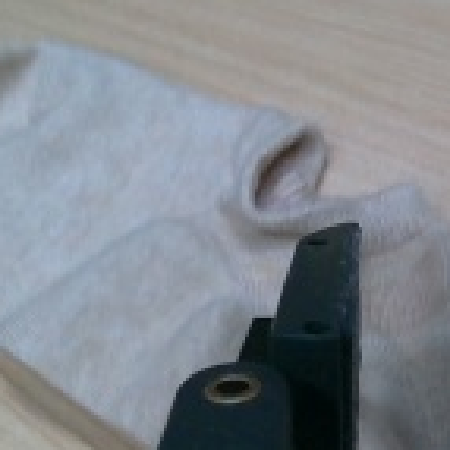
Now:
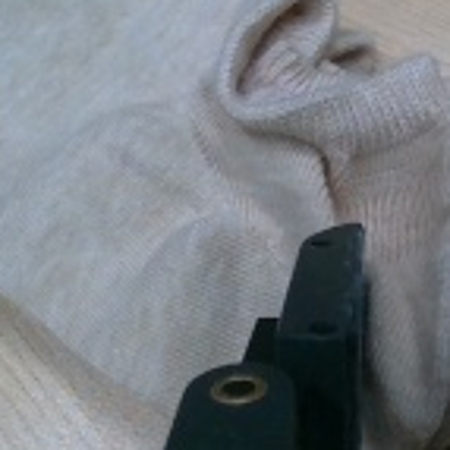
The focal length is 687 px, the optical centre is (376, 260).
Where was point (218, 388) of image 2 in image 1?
on the gripper
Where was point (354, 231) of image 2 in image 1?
on the gripper
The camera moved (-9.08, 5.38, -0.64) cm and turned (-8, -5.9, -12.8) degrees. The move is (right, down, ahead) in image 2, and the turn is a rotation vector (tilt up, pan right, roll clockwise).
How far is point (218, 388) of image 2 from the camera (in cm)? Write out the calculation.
Match in image 1: it moves with the camera, so can't triangulate
Depth: about 6.9 cm
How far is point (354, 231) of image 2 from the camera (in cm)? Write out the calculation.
Match in image 1: it moves with the camera, so can't triangulate
Depth: about 9.4 cm
